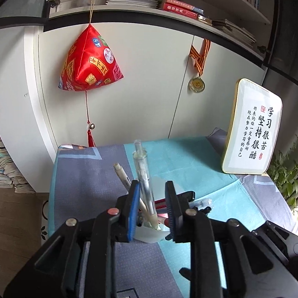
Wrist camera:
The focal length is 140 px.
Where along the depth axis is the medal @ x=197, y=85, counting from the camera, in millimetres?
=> 490
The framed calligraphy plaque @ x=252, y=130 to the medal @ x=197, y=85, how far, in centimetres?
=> 30.0
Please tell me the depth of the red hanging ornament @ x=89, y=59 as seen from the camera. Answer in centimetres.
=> 24.4
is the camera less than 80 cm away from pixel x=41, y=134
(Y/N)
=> Y
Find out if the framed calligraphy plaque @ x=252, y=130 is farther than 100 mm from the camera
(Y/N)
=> Y
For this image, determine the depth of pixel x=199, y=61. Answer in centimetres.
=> 42.7
